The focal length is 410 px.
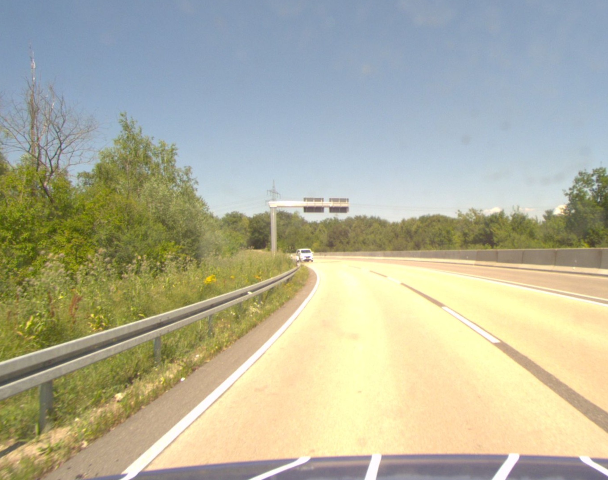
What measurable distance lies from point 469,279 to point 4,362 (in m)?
16.6

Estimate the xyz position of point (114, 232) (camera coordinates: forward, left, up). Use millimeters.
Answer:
(22110, 8954, 325)

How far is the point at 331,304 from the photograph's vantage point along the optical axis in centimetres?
1270

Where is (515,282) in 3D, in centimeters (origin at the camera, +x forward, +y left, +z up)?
(1499, -856, -173)

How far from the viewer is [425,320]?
28.8ft

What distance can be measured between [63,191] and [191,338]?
16.1m

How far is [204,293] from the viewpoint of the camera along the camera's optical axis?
44.5ft

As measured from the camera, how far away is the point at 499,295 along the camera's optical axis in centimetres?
1181

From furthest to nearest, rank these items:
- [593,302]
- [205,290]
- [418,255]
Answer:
[418,255] > [205,290] > [593,302]

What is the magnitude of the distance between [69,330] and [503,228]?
43938 mm

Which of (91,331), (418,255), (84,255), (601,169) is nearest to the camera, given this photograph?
(91,331)

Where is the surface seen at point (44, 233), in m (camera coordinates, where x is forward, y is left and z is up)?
(17.64, 9.57, 0.19)

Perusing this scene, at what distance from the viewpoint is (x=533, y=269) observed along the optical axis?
20.3m

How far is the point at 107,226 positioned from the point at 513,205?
127ft

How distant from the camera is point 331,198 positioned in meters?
55.0

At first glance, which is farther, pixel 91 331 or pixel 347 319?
pixel 347 319

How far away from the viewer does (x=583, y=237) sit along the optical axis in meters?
28.5

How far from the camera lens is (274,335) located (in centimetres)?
861

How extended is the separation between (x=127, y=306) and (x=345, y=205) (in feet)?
152

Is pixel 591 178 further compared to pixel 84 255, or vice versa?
pixel 591 178

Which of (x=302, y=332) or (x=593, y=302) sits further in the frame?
(x=593, y=302)

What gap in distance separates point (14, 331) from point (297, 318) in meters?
5.71

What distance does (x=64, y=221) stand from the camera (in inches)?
841
